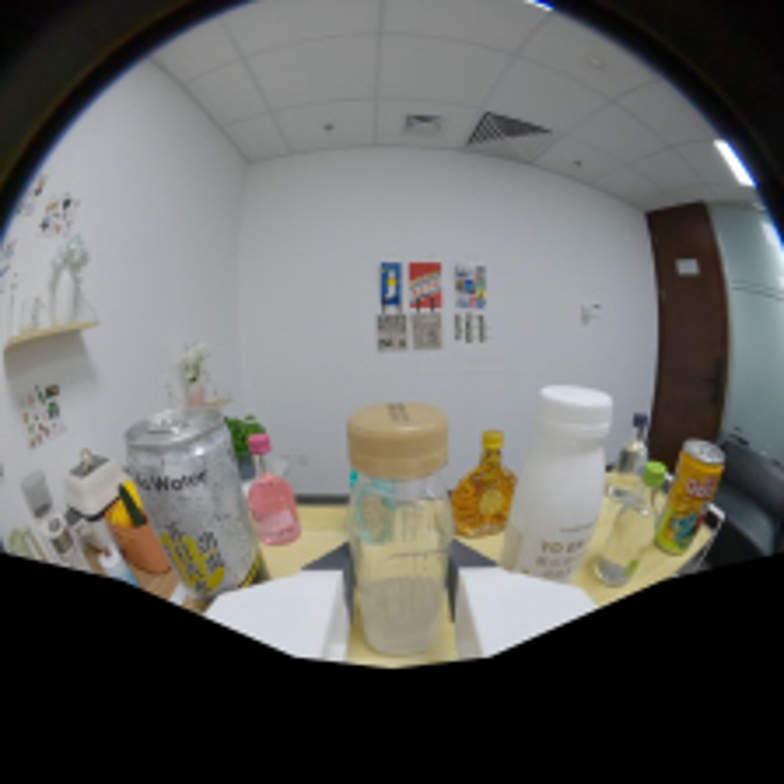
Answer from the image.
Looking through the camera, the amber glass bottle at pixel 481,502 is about 237 mm away.
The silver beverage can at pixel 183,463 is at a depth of 96 mm.
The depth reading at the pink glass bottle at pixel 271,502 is 227 mm.
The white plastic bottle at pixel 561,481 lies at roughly 121 mm from the camera.
